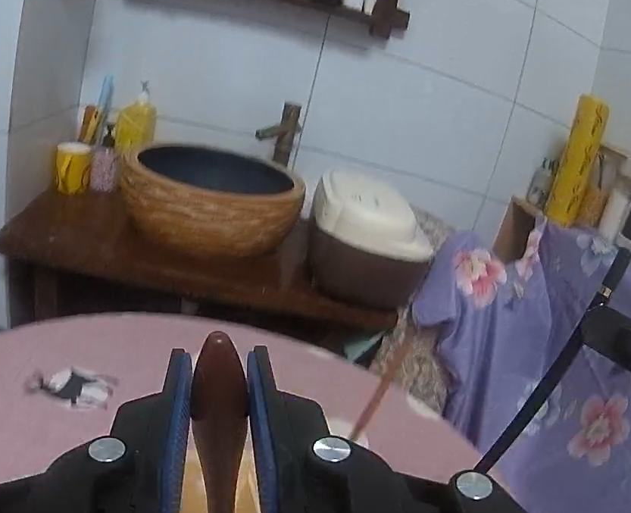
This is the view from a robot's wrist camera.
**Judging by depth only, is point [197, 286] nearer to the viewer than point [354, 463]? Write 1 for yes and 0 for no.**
0

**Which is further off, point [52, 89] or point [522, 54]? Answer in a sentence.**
Ranking point [52, 89] and point [522, 54] by depth, the farther comes out as point [522, 54].

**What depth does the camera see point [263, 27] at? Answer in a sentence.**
By my estimate, point [263, 27] is 105.4 cm from the camera.

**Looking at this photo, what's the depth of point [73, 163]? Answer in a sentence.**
Looking through the camera, point [73, 163] is about 94.4 cm away.

